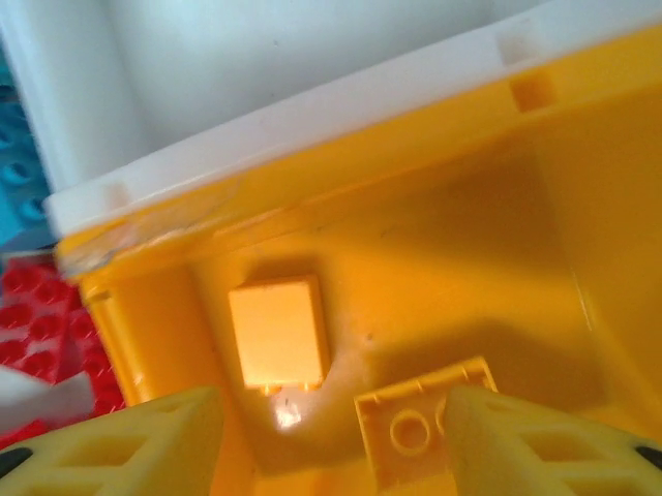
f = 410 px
closest to cam between point [377, 122] and point [96, 355]?
Point [377, 122].
With point [553, 112] as zero, what's the depth of point [563, 343]?
7.4 cm.
Distance from point [301, 99] to point [377, 122]?
1.6 cm.
What's nearer the camera in this picture, point [238, 132] or point [268, 76]?
Point [238, 132].
What's the distance between point [563, 343] and point [238, 132]?
13.6 cm.
Compute the depth of point [301, 99] in camera coordinates.
8.3 cm.
Could you tell me how far apart point [553, 112] and point [96, 355] really are?
17.6 cm.
